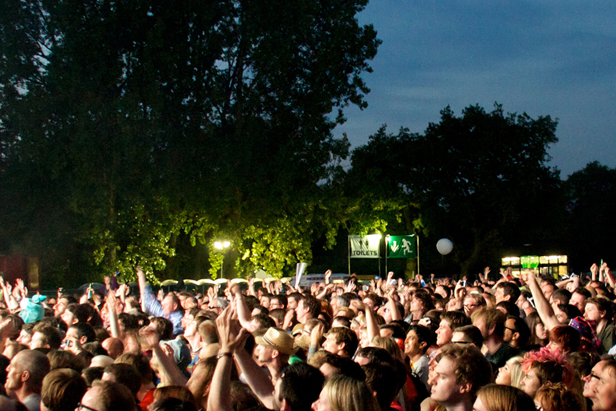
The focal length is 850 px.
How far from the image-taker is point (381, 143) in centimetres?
4660

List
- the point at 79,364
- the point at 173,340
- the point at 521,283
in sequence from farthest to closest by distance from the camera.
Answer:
the point at 521,283 → the point at 173,340 → the point at 79,364

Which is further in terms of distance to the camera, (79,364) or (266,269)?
(266,269)

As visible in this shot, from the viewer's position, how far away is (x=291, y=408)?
475cm

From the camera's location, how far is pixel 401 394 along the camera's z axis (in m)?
5.89

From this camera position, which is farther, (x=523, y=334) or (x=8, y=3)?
(x=8, y=3)

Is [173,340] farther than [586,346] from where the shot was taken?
Yes

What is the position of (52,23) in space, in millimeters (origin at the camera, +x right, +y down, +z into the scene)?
(-8386, -5999, 28900)

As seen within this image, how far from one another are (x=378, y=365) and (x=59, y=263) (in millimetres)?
25592

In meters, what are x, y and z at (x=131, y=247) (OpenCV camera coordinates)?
(-5.57, 1.35, 27.69)

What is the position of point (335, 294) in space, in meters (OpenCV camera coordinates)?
(0.39, 1.24, 11.85)

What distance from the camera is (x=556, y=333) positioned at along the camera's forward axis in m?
6.46

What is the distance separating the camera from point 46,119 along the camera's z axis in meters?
28.8

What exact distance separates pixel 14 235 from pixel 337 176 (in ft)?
37.7

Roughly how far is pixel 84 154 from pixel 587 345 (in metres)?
21.9

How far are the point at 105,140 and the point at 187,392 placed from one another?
23.5m

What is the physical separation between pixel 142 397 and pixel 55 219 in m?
24.4

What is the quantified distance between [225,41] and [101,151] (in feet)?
19.2

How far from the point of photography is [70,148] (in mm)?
27532

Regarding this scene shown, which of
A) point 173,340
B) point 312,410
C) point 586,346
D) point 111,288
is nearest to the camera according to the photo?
point 312,410

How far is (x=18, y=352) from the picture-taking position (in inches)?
264

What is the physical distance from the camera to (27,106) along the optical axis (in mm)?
28645

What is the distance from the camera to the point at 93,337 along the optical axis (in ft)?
27.7
